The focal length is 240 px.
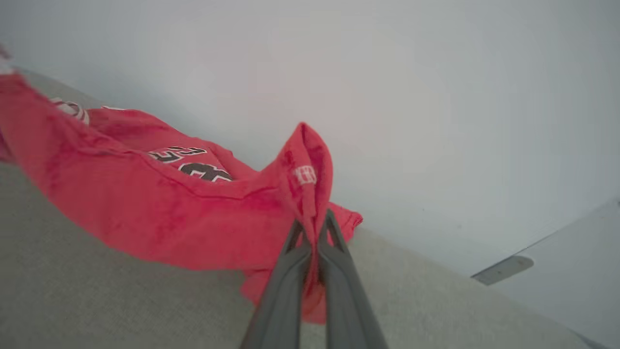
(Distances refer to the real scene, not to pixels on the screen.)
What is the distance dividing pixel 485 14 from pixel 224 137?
0.40 m

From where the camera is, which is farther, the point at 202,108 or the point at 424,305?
the point at 202,108

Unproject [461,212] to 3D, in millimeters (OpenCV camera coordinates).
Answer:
(249, 60, 381)

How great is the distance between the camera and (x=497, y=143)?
0.29 meters

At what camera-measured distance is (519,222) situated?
1.173 feet

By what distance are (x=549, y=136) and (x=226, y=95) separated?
1.433 feet

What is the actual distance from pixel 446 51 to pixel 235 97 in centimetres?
29.3

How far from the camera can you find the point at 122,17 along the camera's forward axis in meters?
0.34

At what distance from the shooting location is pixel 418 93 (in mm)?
284

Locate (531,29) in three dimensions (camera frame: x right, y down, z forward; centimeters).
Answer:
(21.1, -13.8, 21.1)

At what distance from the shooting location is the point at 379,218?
0.45m

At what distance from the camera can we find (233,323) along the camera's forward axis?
0.665 ft

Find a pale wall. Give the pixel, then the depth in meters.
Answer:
(435, 97), 0.280 meters

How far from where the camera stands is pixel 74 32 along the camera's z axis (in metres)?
0.39

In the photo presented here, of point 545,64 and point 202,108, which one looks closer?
point 545,64

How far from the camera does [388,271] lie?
11.01 inches

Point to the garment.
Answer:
(146,208)

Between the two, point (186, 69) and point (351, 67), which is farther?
point (186, 69)

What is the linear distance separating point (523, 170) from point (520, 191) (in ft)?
0.13
